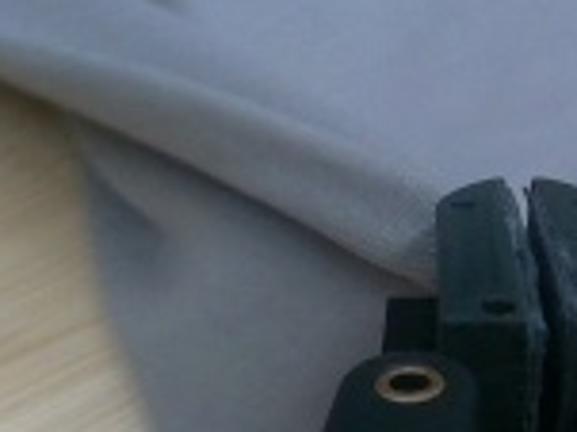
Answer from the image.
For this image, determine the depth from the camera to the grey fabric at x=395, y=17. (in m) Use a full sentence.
Measured from the camera, the grey fabric at x=395, y=17 is 0.309 m away.
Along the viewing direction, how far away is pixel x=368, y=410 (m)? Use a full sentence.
The z-distance from the camera to pixel x=368, y=410 is 0.069 m.
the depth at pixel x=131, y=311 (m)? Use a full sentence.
In camera coordinates, pixel x=131, y=311 has a depth of 0.239 m.
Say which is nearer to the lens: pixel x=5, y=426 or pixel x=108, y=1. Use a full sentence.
Between pixel x=108, y=1 and pixel x=5, y=426, the nearer to the camera turns out to be pixel x=5, y=426.
